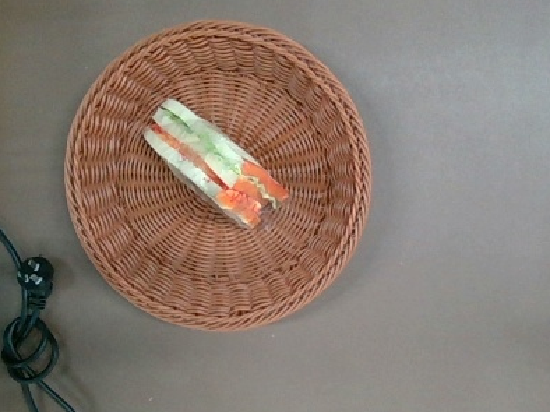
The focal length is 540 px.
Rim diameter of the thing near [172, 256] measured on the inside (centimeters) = 27.3 centimeters
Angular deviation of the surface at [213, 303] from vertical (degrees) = 39 degrees
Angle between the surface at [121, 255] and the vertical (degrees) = 33 degrees
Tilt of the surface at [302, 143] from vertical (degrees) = 87 degrees
